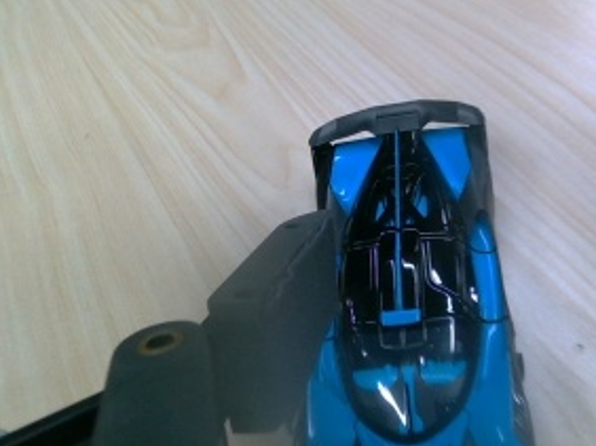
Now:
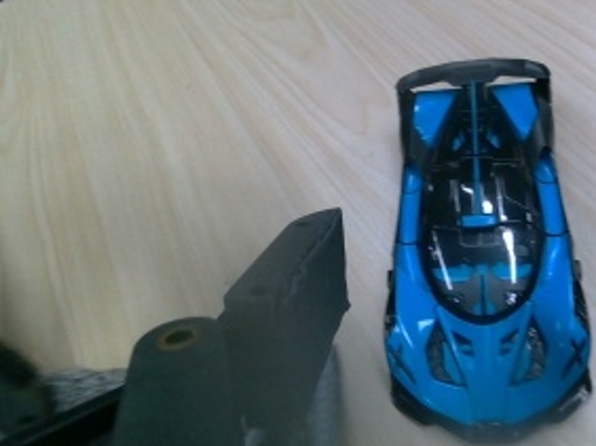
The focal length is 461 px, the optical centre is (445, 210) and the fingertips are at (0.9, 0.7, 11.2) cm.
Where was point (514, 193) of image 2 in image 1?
[443, 272]
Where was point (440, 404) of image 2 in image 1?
out of view
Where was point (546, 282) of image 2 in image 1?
[483, 383]
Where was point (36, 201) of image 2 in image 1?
out of view
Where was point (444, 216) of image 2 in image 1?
[364, 307]
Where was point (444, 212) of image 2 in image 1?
[364, 301]
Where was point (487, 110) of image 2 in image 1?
[414, 165]
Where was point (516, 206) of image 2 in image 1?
[444, 293]
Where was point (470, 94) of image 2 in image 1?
[394, 146]
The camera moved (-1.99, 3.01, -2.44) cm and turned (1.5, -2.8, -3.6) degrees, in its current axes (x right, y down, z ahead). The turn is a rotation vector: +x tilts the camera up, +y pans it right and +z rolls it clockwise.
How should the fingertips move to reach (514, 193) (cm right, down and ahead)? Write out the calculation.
Same point in image 1: (443, 272)
Lens distortion: small
With the camera's turn undone = (443, 272) rotated by (-1.5, 2.8, 3.6) degrees = (461, 285)
Parallax in y = 285 - 193 = 92 px
Pixels from centre = 285 - 210 = 75 px
Depth = (focal length * move down - pixels from centre * move ahead) / parallax = (461 * 3.01 - 75 * (-2.44)) / 92 = (1387.61 - (-183)) / 92 = 1570.61 / 92 = 17.1 cm
Right of the camera = (x - centre x) * depth / focal length = (514 - 445) * 17.1 / 461 = 2.6 cm
Down from the camera = (y - centre y) * depth / focal length = (193 - 210) * 17.1 / 461 = -0.6 cm
From the fingertips = (right, down, depth) - fingertips = (2.6, -0.6, 17.1) - (0.9, 0.7, 11.2) = (1.7, -1.3, 5.9) cm
Between the fingers? no
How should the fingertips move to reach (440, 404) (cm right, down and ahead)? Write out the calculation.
Same point in image 1: out of view, so can't triangulate
Depth ~ 14.1 cm
Right of the camera = (x - centre x) * depth / focal length = (440 - 445) * 14.1 / 461 = -0.2 cm
Down from the camera = (y - centre y) * depth / focal length = (404 - 210) * 14.1 / 461 = 5.9 cm
From the fingertips = (right, down, depth) - fingertips = (-0.2, 5.9, 14.1) - (0.9, 0.7, 11.2) = (-1.1, 5.2, 2.9) cm
Between the fingers? no
